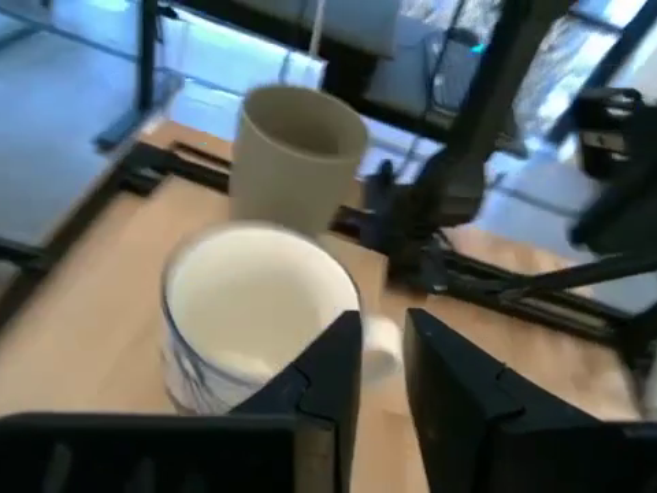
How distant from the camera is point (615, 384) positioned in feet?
1.882

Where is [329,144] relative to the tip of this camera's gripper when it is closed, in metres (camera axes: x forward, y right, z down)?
(0.175, -0.013, -0.085)

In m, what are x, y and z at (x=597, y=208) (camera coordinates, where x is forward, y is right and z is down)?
(0.207, 0.129, -0.018)

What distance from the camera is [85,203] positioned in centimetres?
49.1

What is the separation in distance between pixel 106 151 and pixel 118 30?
44.76 inches

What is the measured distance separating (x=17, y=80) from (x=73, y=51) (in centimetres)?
39.9

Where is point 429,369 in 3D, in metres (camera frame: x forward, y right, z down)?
(0.080, 0.018, 0.022)

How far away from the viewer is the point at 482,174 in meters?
0.472

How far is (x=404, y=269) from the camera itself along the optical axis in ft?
1.901

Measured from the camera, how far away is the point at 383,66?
91.7cm

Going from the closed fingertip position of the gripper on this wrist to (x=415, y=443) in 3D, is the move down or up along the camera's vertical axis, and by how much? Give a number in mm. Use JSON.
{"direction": "down", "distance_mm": 175}

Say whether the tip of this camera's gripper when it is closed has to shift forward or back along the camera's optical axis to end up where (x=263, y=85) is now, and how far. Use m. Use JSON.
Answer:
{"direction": "forward", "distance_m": 0.151}

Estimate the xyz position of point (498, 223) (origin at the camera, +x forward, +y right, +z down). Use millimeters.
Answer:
(2420, 944, -125)

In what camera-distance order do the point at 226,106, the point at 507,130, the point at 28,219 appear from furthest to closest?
the point at 226,106, the point at 28,219, the point at 507,130

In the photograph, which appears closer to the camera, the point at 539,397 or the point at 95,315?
the point at 539,397

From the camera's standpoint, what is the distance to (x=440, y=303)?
583mm

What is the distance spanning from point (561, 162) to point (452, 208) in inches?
131.03

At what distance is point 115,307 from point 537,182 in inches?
118.83

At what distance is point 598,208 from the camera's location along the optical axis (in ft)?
0.676

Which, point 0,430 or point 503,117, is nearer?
point 0,430

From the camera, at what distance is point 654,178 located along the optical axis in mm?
198

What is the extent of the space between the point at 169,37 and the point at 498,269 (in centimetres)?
262.8

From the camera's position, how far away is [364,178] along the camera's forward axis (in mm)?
711

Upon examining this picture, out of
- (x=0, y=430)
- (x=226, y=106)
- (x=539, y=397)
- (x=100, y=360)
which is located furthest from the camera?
(x=226, y=106)

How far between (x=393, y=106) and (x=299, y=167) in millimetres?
639

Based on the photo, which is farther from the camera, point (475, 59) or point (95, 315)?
point (475, 59)

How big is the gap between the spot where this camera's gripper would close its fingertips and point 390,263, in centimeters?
47.9
